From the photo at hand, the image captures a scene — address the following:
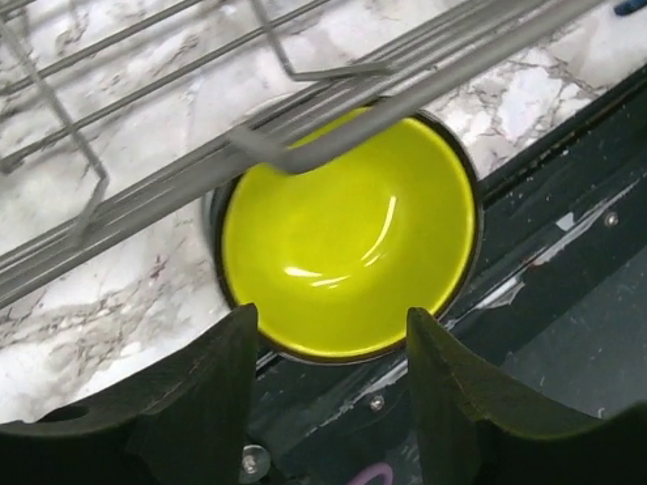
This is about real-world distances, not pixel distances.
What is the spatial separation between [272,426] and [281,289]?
0.517 ft

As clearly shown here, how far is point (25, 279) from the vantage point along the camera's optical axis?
0.487 feet

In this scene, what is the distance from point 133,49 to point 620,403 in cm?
49.7

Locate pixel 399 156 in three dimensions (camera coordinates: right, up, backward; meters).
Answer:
(0.035, 0.040, -0.238)

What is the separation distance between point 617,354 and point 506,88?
271mm

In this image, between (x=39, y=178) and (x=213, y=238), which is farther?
(x=39, y=178)

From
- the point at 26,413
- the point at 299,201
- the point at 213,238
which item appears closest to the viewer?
the point at 213,238

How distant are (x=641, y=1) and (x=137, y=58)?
1.133 feet

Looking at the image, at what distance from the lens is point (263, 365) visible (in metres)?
0.350

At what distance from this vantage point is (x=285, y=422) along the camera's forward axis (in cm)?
36.4

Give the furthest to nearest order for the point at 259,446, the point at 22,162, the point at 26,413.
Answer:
1. the point at 259,446
2. the point at 26,413
3. the point at 22,162

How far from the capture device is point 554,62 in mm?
358

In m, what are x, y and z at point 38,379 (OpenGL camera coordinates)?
(-0.168, -0.081, -0.308)

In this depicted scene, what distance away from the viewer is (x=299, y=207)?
0.255 meters

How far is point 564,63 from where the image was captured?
0.361 meters

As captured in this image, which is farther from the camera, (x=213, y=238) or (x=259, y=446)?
(x=259, y=446)

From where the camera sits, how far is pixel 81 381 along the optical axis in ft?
1.038

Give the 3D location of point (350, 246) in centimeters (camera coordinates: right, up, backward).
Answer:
(1.5, -0.2, -26.8)

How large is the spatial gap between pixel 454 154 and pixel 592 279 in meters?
0.267

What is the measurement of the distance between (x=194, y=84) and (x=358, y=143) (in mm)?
208

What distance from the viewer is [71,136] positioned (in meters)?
0.282

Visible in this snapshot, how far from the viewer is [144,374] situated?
9.6 centimetres

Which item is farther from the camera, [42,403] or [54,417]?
[42,403]
